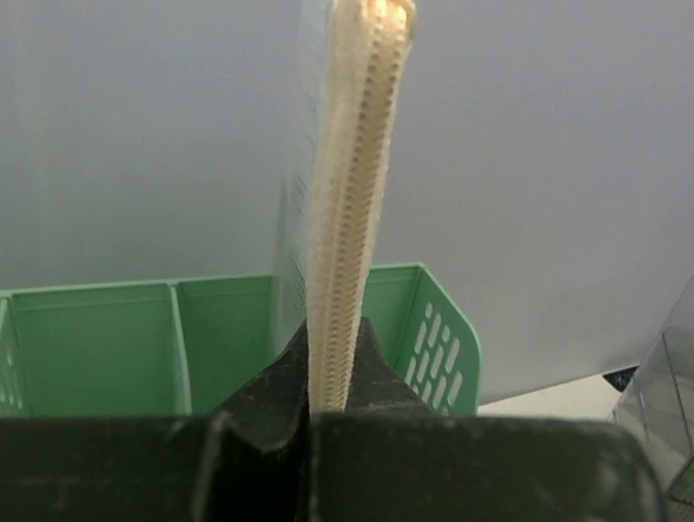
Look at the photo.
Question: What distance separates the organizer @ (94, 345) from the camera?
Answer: 30.3 cm

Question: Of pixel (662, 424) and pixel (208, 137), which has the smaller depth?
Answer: pixel (208, 137)

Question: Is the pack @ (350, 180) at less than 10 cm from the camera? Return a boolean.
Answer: true

